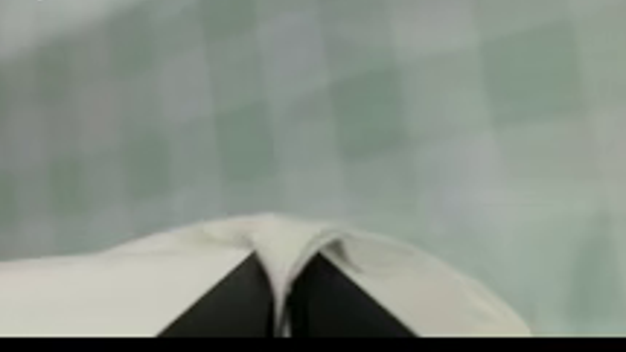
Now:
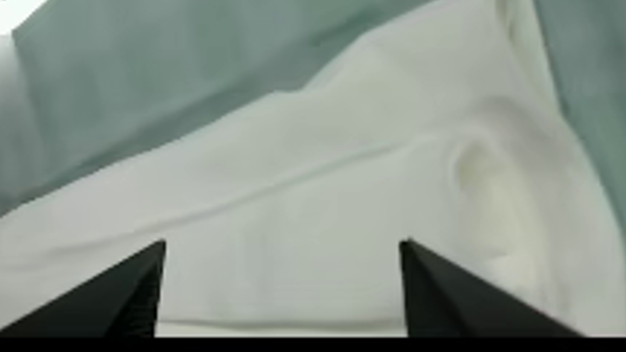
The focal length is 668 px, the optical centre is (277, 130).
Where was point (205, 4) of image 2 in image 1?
[244, 105]
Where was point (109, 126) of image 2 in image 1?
[95, 205]
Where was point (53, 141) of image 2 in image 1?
[10, 218]
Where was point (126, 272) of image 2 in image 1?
on the gripper
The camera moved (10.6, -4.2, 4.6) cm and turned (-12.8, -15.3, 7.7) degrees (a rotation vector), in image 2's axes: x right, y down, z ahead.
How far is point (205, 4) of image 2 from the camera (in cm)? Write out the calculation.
Same point in image 1: (244, 105)
Lens distortion: small
With the camera's turn undone = (244, 105) rotated by (12.8, 15.3, -7.7) degrees = (413, -59)
Parallax in x = 413 − 205 = 208 px
Pixels from centre = 413 − 277 = 136 px
Depth = (focal length × move right − pixels from centre × move ahead) / parallax = (668 × 10.6 − 136 × 4.6) / 208 = (7080.8 − 625.6) / 208 = 6455.2 / 208 = 31.0 cm
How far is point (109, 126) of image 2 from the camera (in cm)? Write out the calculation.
Same point in image 1: (95, 205)
Lens distortion: small
With the camera's turn undone = (95, 205) rotated by (12.8, 15.3, -7.7) degrees = (279, 66)
Parallax in x = 279 − 109 = 170 px
Pixels from centre = 279 − 277 = 2 px
Depth = (focal length × move right − pixels from centre × move ahead) / parallax = (668 × 10.6 − 2 × 4.6) / 170 = (7080.8 − 9.2) / 170 = 7071.6 / 170 = 41.6 cm
